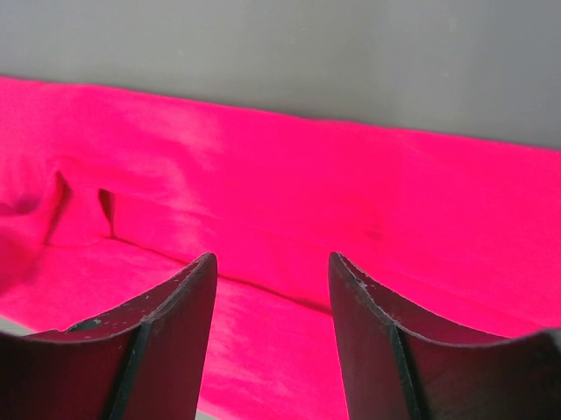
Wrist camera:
**If you stretched a string from the crimson cloth @ <307, 193> straight to the spot at pixel <202, 337>, how long would it be in cm? Roughly is fine. Tell me briefly.**
~13 cm

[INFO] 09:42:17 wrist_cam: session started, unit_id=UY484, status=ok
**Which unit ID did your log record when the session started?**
UY484

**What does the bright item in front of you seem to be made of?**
It seems to be made of soft, thin fabric.

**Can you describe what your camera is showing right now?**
A bright pinkish-red piece of fabric is spread over a plain grey surface, with a few folds and creases in it. The two dark fingers of my gripper reach in from the bottom corners of the view.

**is the spot at pixel <220, 94> nearer to camera compared to the spot at pixel <156, 391>
(Y/N)**
N

**dist the spot at pixel <128, 321> to the spot at pixel <325, 114> in cm? Roughly is fine. Tell me briefly.**
About 18 cm apart.

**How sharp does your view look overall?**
Somewhat soft and slightly blurry

